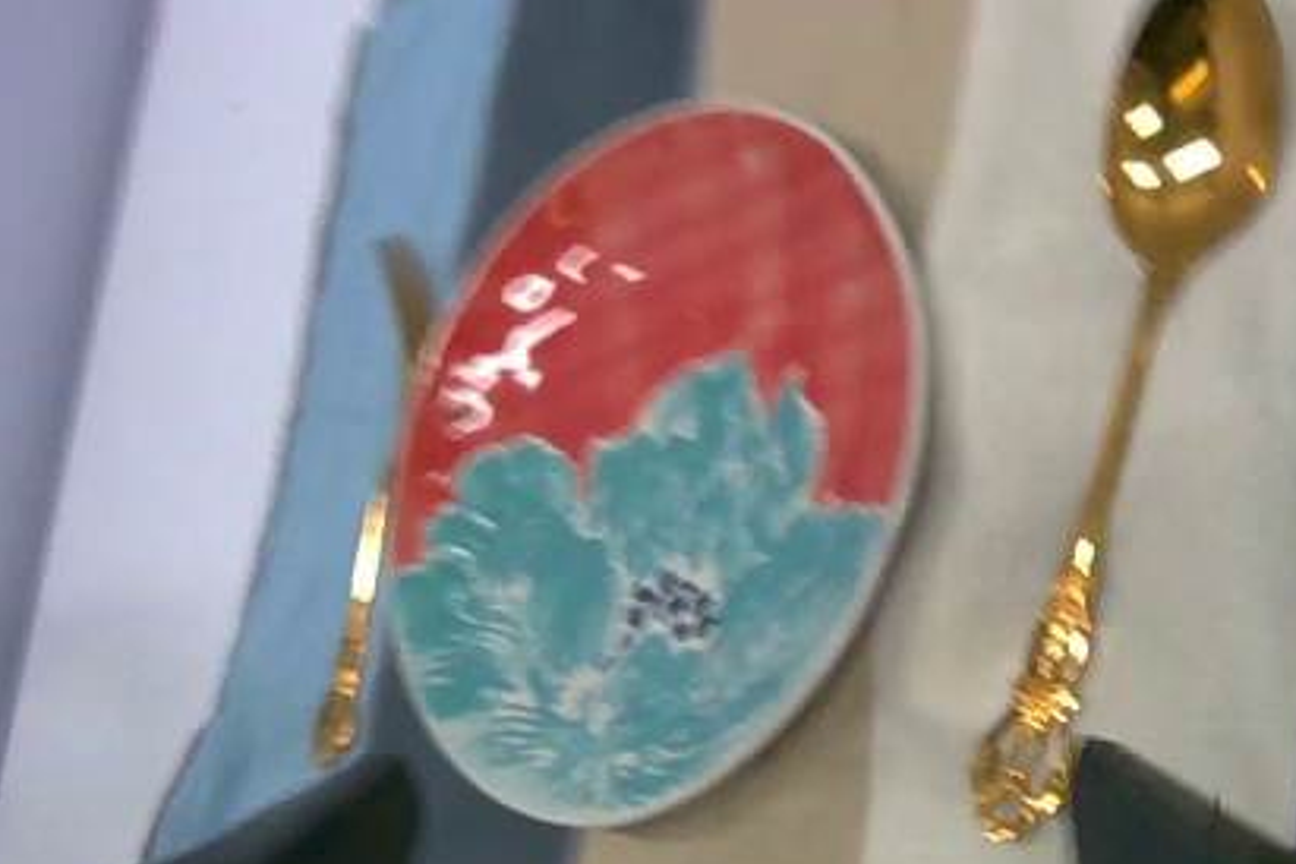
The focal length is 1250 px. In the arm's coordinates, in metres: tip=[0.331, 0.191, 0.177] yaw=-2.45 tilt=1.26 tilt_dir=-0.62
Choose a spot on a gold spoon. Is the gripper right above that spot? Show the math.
Gold spoon: at (1196, 115)
Spot straight below the gripper: (1202, 861)
Offset right in the picture ~ 0.025 m
Offset up in the picture ~ 0.156 m
Picture right, in the arm's axes = (cos(yaw), sin(yaw)) = (cos(-2.45), sin(-2.45)) = (-0.770, -0.638)
Picture up, in the arm's axes = (-sin(yaw), cos(yaw)) = (0.638, -0.770)
Move = offset right * picture right + offset up * picture up = 0.025 * (-0.770, -0.638) + 0.156 * (0.638, -0.770) = (0.080, -0.136) m
Target = tip + move = (0.331, 0.191) + (0.080, -0.136) = (0.411, 0.055) m
Length of the move = sqrt(0.080**2 + (-0.136)**2) = 0.158 m
Lined up (within 0.02 m)? 0.158 >= 0.02, so no
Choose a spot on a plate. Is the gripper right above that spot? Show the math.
Plate: at (670, 398)
Spot straight below the gripper: (1202, 861)
Offset right in the picture ~ -0.144 m
Offset up in the picture ~ 0.146 m
Picture right, in the arm's axes = (cos(yaw), sin(yaw)) = (cos(-2.45), sin(-2.45)) = (-0.770, -0.638)
Picture up, in the arm's axes = (-sin(yaw), cos(yaw)) = (0.638, -0.770)
Move = offset right * picture right + offset up * picture up = -0.144 * (-0.770, -0.638) + 0.146 * (0.638, -0.770) = (0.204, -0.021) m
Target = tip + move = (0.331, 0.191) + (0.204, -0.021) = (0.535, 0.170) m
Length of the move = sqrt(0.204**2 + (-0.021)**2) = 0.205 m
Lined up (within 0.02 m)? 0.205 >= 0.02, so no
